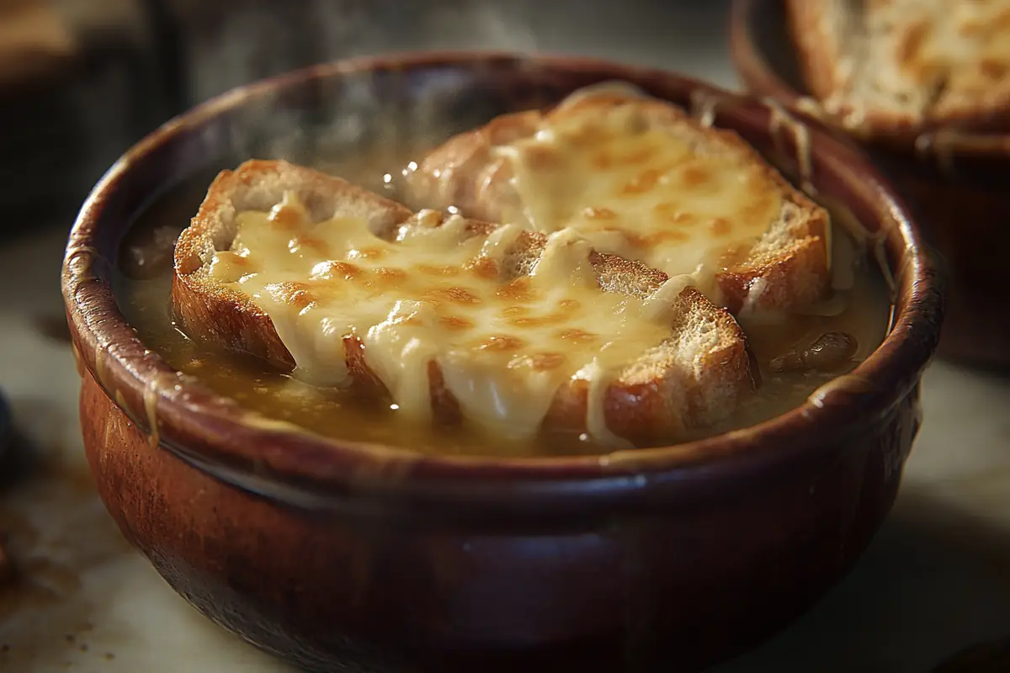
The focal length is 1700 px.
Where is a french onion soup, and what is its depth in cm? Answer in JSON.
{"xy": [513, 284], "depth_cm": 27.0}
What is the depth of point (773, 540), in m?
0.240
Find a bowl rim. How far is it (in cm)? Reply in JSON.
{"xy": [480, 475], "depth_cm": 22.3}
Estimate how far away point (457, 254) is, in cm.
27.8
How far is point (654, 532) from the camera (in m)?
0.231
